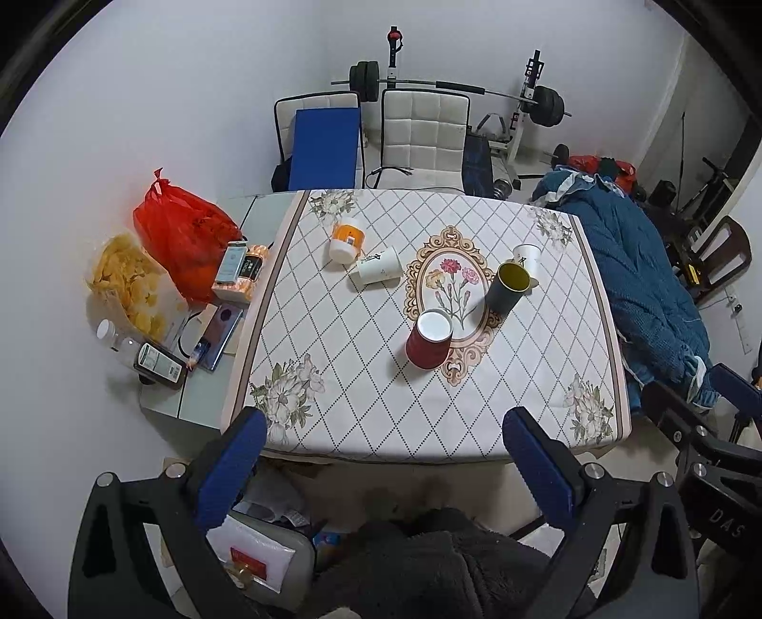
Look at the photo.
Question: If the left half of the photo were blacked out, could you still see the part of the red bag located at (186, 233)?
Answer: No

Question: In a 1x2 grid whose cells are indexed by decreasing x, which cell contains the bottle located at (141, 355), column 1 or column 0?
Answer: Column 1

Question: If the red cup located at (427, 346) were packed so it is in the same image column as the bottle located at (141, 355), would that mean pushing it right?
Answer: No

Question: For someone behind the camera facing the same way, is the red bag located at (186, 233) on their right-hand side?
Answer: No

